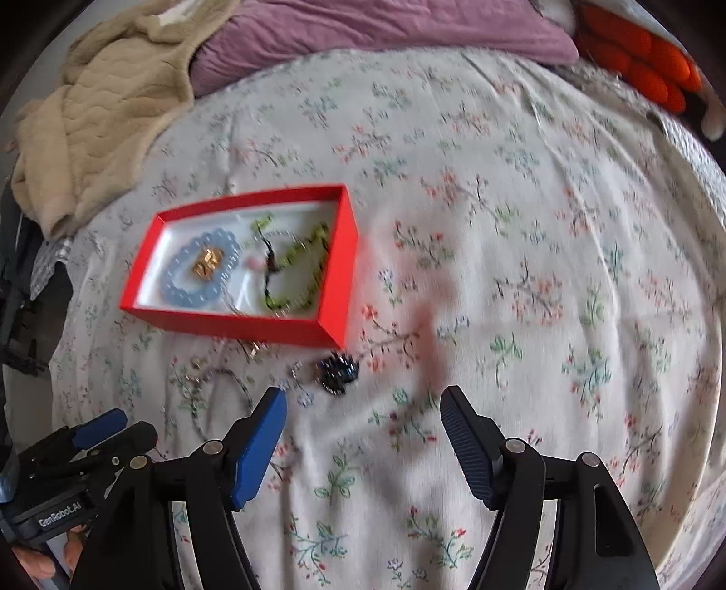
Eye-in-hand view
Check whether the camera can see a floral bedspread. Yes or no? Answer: yes
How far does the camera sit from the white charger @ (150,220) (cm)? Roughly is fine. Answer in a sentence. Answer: There isn't a white charger in this view.
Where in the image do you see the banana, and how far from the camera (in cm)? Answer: There isn't a banana in this view.
